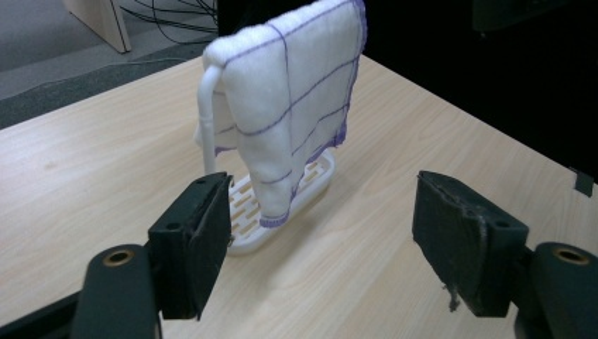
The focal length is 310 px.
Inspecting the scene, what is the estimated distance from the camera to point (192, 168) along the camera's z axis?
0.347 meters

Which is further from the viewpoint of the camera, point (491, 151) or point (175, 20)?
point (175, 20)

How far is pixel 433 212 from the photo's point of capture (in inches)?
3.31

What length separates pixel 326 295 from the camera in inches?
10.98

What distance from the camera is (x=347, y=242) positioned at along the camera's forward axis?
0.318 meters

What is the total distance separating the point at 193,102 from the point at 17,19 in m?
1.813

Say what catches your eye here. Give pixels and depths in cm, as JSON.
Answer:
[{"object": "cloth", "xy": [296, 106], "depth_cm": 20.3}]

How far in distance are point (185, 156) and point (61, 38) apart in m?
1.664

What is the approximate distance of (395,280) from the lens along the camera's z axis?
11.76 inches

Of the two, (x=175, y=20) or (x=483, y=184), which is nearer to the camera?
(x=483, y=184)

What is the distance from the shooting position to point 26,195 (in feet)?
0.968

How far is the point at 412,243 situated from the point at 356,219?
0.213 ft

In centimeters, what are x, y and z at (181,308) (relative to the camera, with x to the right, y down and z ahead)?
(-2.7, 3.2, 7.0)

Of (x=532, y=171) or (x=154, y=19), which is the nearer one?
(x=532, y=171)

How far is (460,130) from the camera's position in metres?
0.469

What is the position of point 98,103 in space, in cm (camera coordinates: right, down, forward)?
(-25.8, -8.5, 39.0)

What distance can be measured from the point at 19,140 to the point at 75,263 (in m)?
0.177

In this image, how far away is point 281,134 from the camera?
19.2cm
